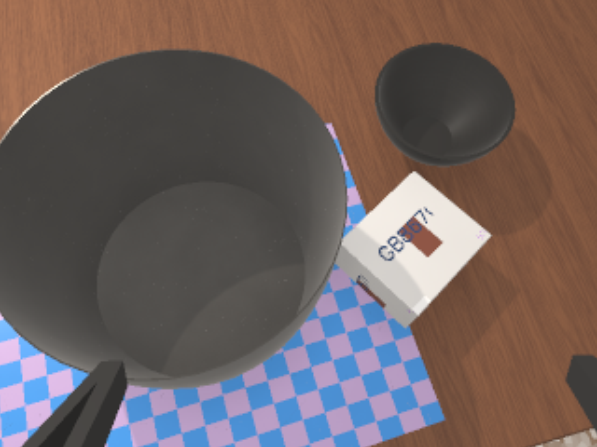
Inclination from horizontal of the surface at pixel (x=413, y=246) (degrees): 0 degrees
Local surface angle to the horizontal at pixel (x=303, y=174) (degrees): 83 degrees
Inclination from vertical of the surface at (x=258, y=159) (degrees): 10 degrees
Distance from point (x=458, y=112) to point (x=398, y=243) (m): 0.169 metres
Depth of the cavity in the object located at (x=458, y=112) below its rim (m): 0.061 metres
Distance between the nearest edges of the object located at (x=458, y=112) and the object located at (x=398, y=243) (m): 0.011 metres
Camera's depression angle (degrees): 67 degrees
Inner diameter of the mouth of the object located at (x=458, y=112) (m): 0.116 metres
